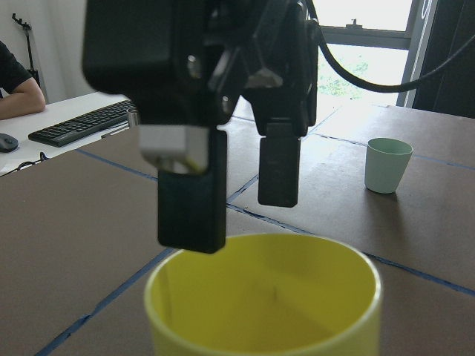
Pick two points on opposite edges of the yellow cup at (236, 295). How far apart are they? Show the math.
Real size ≈ 7.7 cm
Endpoints: (145, 295), (381, 295)
Size in the image = 381 - 145 = 236 px
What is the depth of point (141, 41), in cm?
11.0
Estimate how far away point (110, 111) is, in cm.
123.6
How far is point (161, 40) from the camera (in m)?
0.108
